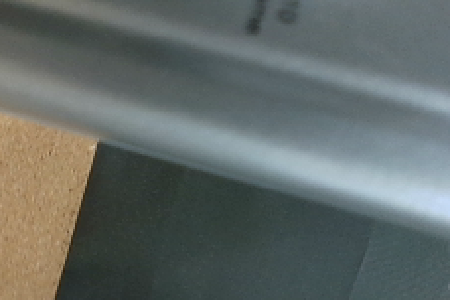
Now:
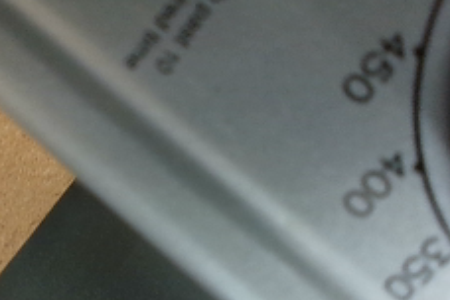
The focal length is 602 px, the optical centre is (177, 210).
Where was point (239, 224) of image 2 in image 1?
[424, 133]
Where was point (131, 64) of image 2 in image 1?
[252, 28]
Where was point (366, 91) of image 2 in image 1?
out of view
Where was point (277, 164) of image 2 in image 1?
[438, 59]
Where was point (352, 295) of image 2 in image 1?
out of view
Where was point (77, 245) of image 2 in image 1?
out of view
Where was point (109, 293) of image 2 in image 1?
out of view
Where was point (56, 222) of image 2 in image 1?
out of view
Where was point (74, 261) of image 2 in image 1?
out of view
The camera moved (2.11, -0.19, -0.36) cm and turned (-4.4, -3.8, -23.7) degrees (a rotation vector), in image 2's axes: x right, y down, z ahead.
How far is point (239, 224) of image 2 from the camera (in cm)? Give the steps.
Same point in image 1: (424, 133)
Lens distortion: small
Corrected for the turn = (424, 133) rotated by (4.4, 3.8, 23.7) degrees = (493, 202)
Parallax in x = 493 - 239 = 254 px
Pixels from centre = 493 - 177 = 316 px
Depth = (focal length * move right - pixels from centre * move ahead) / parallax = (602 * 2.11 - 316 * (-0.36)) / 254 = (1270.22 - (-113.76)) / 254 = 1383.98 / 254 = 5.4 cm
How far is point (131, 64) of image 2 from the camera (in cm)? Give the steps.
Same point in image 1: (252, 28)
Lens distortion: small
Corrected for the turn = (252, 28) rotated by (4.4, 3.8, 23.7) degrees = (374, 31)
Parallax in x = 374 - 131 = 243 px
Pixels from centre = 374 - 177 = 197 px
Depth = (focal length * move right - pixels from centre * move ahead) / parallax = (602 * 2.11 - 197 * (-0.36)) / 243 = (1270.22 - (-70.92)) / 243 = 1341.14 / 243 = 5.5 cm
